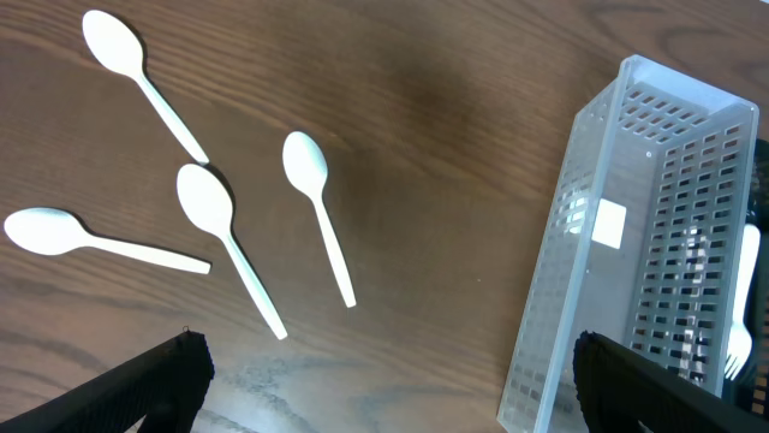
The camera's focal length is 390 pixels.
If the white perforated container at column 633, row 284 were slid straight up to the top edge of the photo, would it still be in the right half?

yes

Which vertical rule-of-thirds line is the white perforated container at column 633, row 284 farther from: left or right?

left

